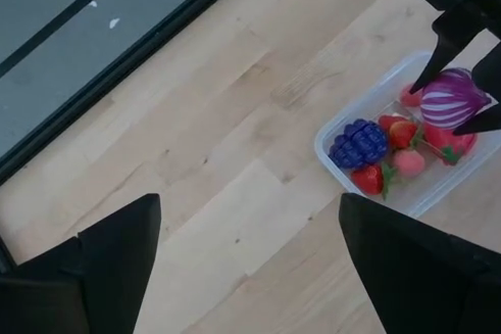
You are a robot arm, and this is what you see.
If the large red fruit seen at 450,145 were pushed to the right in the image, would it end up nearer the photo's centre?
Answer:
no
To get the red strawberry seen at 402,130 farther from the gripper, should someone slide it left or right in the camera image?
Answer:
right
